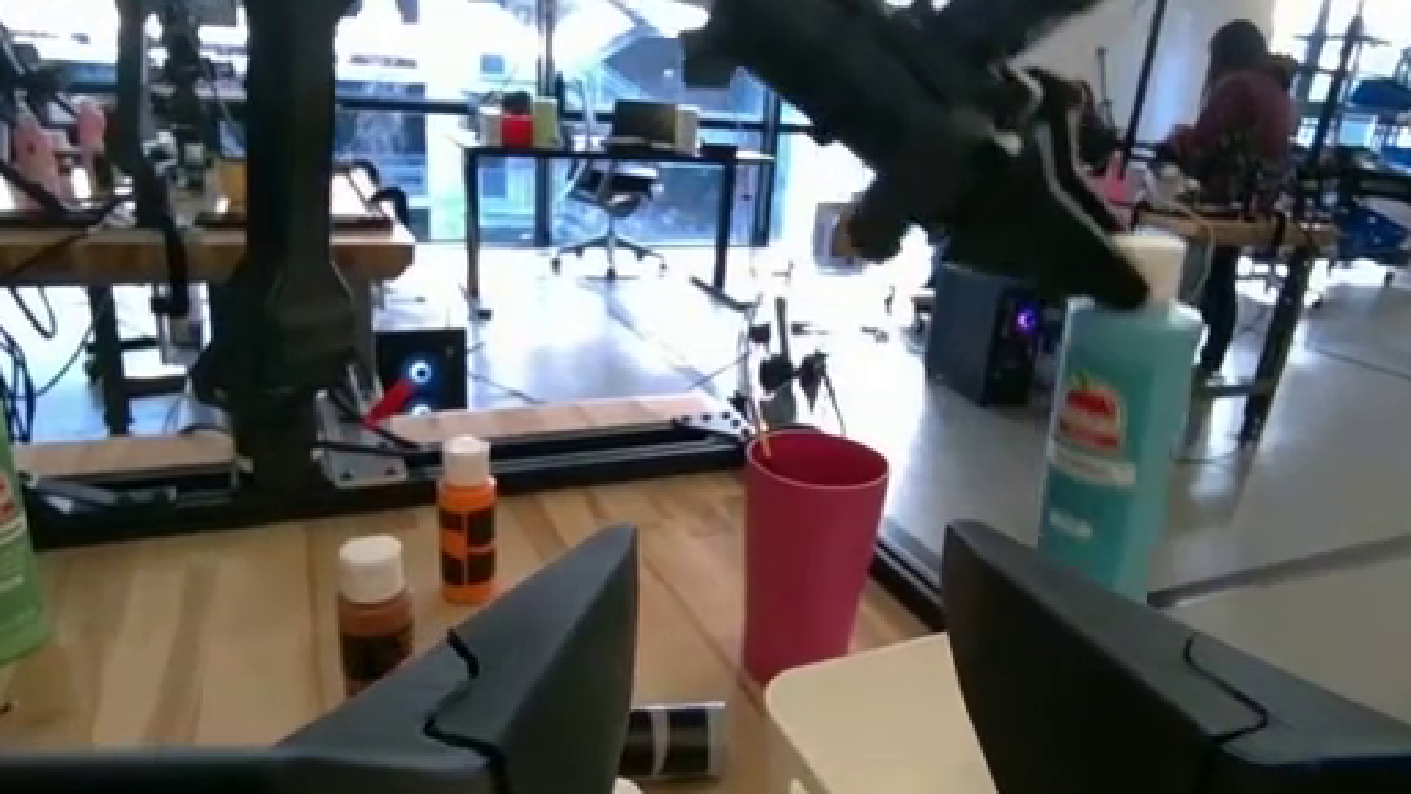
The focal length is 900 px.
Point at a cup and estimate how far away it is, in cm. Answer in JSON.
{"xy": [830, 548], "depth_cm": 45.7}
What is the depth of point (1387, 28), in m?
4.792
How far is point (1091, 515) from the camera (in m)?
0.368
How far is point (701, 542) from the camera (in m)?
0.642
